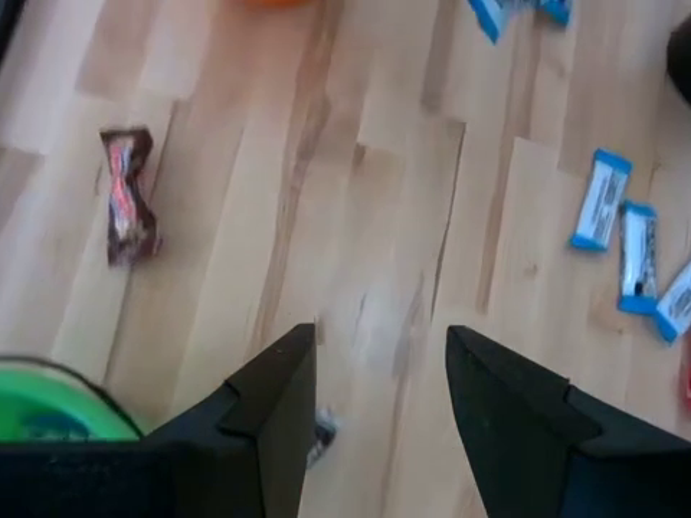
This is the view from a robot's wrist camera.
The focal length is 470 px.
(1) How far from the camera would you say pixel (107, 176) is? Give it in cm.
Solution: 34.2 cm.
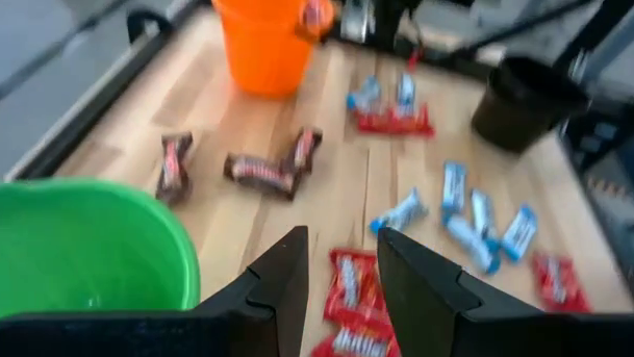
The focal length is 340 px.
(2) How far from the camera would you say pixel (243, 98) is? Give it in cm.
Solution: 51.8 cm.
